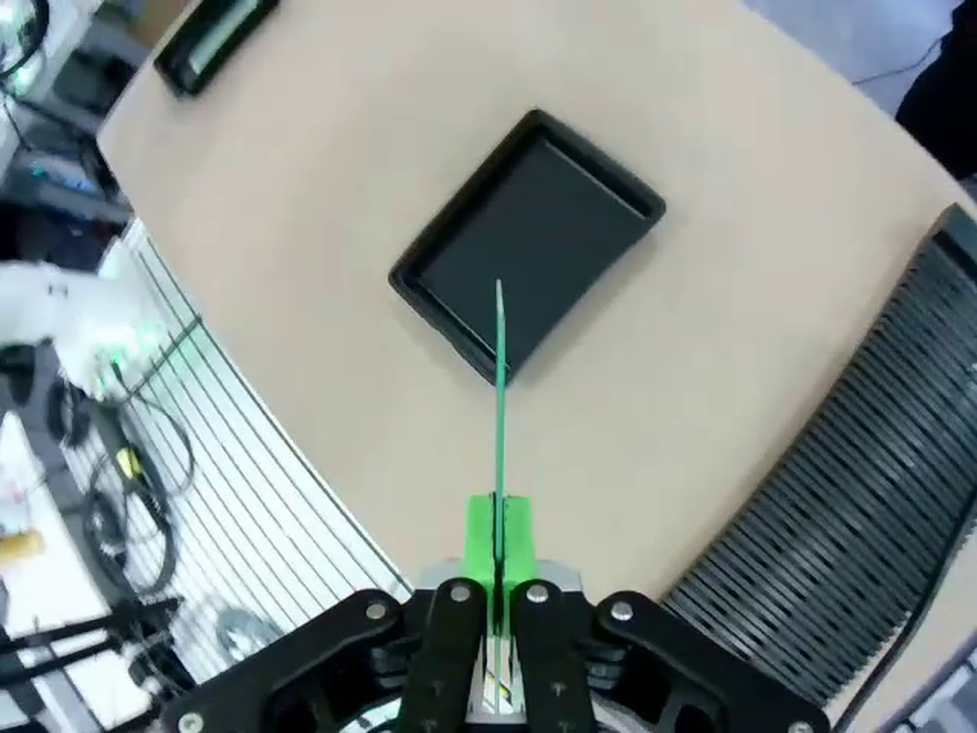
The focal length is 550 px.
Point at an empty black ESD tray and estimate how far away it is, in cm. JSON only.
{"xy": [527, 246], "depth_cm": 43.8}
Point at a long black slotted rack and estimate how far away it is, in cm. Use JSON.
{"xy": [855, 506], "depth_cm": 34.5}
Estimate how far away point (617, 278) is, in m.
0.420
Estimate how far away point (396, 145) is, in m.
0.479
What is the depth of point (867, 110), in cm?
35.4
